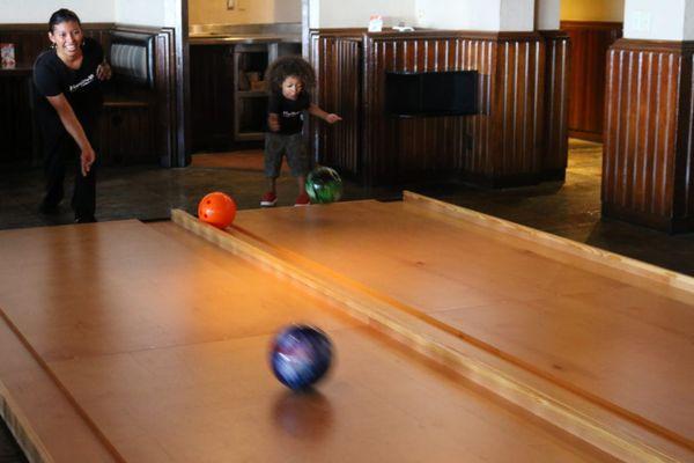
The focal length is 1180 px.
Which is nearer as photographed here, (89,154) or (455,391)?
(455,391)

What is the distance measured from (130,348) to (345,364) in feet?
2.39

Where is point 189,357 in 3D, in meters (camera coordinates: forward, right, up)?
(3.76, -0.51, -0.40)

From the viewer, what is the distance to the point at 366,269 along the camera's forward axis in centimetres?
492

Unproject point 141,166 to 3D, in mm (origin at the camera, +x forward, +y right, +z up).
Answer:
(10148, -1773, 564)

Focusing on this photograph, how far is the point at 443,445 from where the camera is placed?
304 centimetres

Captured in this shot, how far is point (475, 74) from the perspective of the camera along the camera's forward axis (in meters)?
9.06

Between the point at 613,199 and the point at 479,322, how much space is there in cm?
392

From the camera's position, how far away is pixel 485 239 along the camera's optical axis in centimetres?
557

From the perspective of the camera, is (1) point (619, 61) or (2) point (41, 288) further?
(1) point (619, 61)

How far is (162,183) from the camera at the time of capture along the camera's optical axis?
9211 millimetres

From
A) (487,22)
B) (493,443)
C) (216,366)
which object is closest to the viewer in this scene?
(493,443)

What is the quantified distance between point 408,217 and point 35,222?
2795 mm

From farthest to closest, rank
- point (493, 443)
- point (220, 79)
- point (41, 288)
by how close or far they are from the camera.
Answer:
1. point (220, 79)
2. point (41, 288)
3. point (493, 443)

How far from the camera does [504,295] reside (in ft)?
14.8

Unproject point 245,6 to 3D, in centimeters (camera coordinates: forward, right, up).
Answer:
(1310, -113, 251)

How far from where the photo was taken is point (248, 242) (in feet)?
17.6

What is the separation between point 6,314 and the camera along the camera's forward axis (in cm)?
428

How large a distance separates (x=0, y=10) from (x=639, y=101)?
5.55m

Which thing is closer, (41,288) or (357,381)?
(357,381)

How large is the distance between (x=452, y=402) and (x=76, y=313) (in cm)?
161

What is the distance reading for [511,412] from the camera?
10.8 ft

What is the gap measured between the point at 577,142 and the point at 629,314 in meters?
7.56
